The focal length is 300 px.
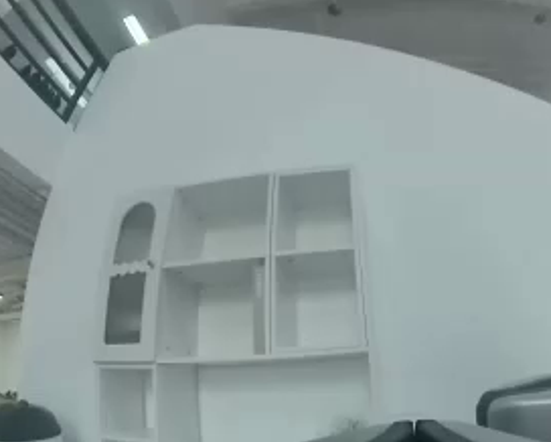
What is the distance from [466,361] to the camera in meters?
0.86

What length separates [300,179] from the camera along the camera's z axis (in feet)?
3.83

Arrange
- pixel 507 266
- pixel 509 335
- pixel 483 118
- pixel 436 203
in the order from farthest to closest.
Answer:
pixel 483 118
pixel 436 203
pixel 507 266
pixel 509 335

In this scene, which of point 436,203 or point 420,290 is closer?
point 420,290

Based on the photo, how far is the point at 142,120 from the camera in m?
2.02

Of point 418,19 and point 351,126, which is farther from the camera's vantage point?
point 418,19

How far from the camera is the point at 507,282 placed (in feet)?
3.08

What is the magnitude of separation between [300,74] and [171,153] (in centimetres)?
83.8

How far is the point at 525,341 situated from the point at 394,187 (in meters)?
0.86

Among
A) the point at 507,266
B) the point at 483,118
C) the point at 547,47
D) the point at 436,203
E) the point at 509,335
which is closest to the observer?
the point at 509,335

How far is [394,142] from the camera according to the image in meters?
1.40

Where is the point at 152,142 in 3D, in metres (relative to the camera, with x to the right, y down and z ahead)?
(-0.711, -0.447, 1.874)

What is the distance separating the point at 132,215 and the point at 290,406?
0.95m

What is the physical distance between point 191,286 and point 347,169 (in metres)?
0.76

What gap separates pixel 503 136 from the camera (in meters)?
1.25

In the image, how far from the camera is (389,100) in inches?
60.40

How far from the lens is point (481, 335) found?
0.89 metres

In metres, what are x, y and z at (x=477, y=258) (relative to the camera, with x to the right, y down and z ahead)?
(0.782, 0.130, 1.023)

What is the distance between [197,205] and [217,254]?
21.9 centimetres

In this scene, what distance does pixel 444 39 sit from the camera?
4.12 meters

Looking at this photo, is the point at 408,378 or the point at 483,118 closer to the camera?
the point at 408,378

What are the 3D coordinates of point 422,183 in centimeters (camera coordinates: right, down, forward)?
(62.6, -18.5, 125.1)

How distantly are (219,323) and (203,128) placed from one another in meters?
1.07
